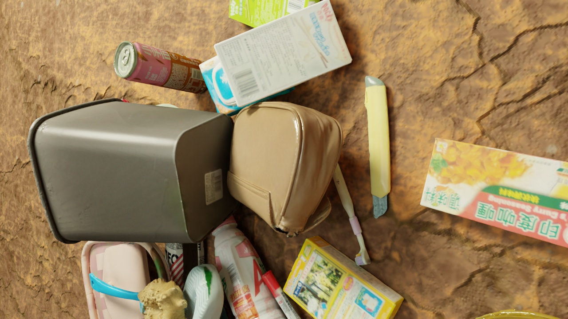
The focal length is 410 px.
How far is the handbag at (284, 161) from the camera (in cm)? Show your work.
Edges: (287, 102), (287, 236)
Actual size across the view ≈ 17.0 cm
Size in pixels = 236 - 102 = 134 px
Depth = focal length × actual size / size in pixels = 410 × 17.0 / 134 = 52.0 cm
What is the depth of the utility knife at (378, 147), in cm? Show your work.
Edges: (372, 76), (382, 215)
Actual size across the view ≈ 17.1 cm
Size in pixels = √((382 - 372)² + (215 - 76)²) = 139 px
Depth = focal length × actual size / size in pixels = 410 × 17.1 / 139 = 50.4 cm
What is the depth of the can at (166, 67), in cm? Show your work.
Edges: (113, 60), (203, 78)
Actual size across the view ≈ 14.5 cm
Size in pixels = √((203 - 113)² + (78 - 60)²) = 92 px
Depth = focal length × actual size / size in pixels = 410 × 14.5 / 92 = 64.6 cm
